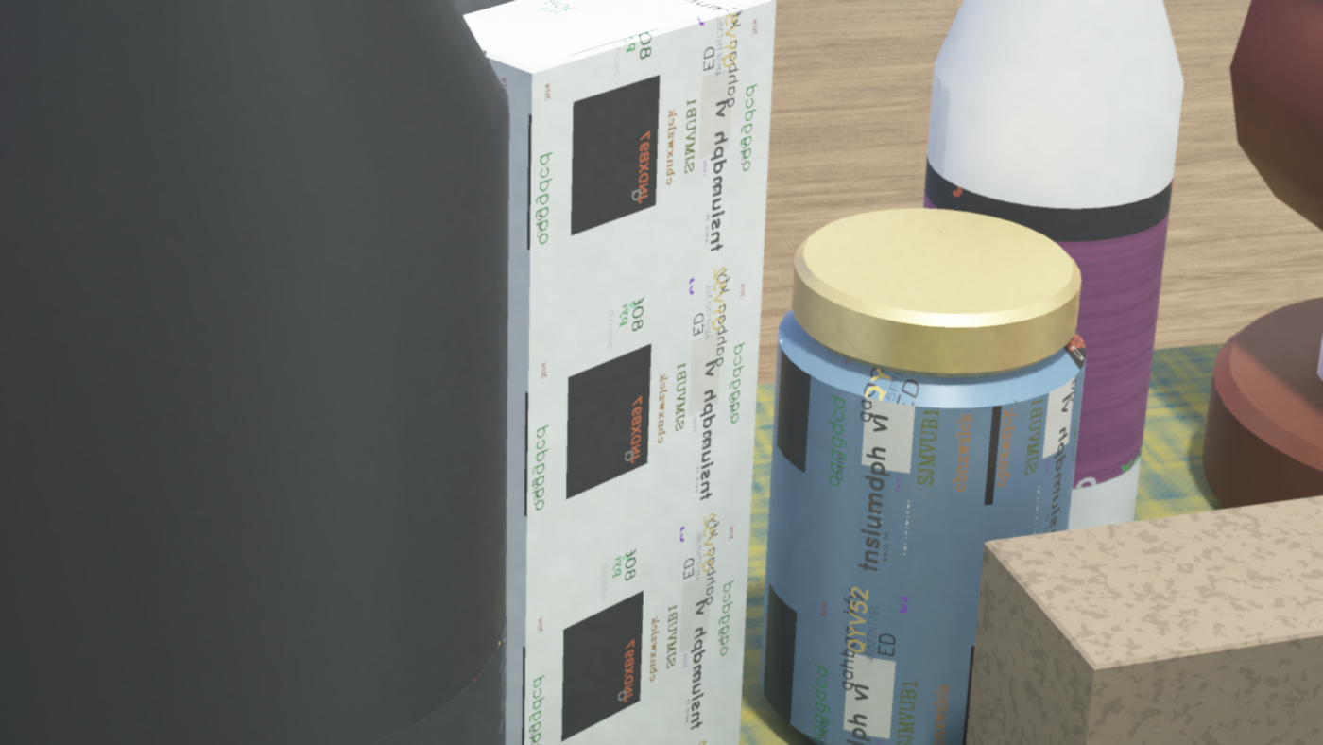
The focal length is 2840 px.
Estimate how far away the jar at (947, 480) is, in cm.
64.4
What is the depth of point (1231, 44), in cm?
371.5
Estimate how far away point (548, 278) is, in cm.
55.3
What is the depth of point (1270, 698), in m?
0.584
